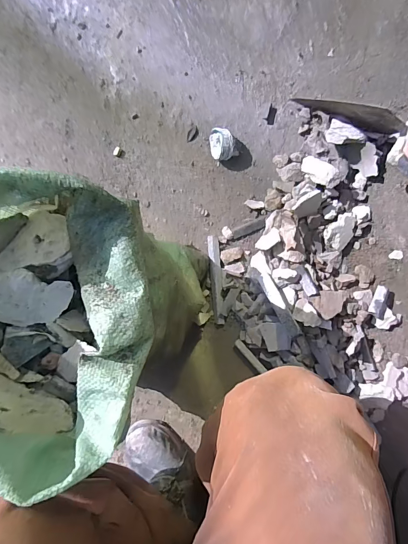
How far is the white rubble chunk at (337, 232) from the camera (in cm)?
56.3
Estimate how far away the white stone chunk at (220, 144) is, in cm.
58.1
